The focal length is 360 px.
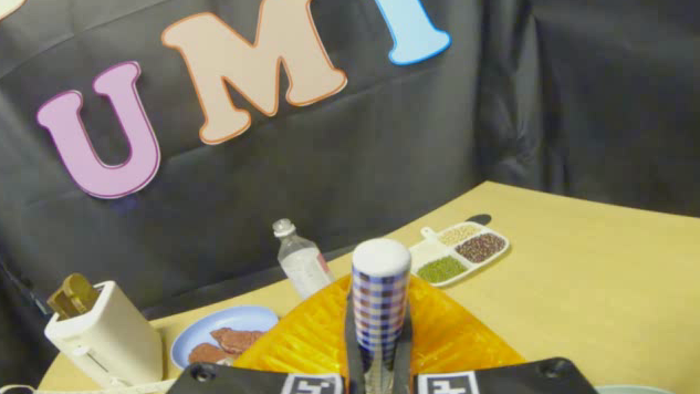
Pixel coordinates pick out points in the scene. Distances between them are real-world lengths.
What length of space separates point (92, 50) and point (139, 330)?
27.06 inches

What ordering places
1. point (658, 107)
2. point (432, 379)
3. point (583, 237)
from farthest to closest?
point (658, 107) > point (583, 237) > point (432, 379)

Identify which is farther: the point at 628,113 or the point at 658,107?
the point at 628,113

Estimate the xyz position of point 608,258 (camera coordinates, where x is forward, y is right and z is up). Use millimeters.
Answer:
(414, 358, -119)

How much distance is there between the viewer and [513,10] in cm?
86.9

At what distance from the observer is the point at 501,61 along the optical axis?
3.000 feet

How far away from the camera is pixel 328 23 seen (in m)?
0.79

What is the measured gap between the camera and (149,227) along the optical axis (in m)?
0.78

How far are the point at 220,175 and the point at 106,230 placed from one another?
0.34 meters

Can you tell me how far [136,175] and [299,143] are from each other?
0.40m

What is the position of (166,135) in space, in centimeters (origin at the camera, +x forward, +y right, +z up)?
(74.0, -42.1, 14.1)

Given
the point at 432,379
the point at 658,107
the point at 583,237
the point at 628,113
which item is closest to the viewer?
the point at 432,379

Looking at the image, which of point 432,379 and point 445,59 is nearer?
point 432,379

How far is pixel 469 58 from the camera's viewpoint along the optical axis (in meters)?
0.87

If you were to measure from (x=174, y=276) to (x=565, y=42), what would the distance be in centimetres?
131.8

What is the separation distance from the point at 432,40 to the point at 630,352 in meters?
0.92

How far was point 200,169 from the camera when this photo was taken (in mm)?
788

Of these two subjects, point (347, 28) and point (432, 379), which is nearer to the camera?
point (432, 379)

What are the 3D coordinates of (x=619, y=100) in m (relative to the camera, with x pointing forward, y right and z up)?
(0.774, 0.756, 0.278)

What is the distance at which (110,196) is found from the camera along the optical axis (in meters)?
0.72

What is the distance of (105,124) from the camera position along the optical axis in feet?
2.23

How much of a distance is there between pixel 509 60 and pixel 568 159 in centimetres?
44.4

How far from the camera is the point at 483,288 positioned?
498 mm
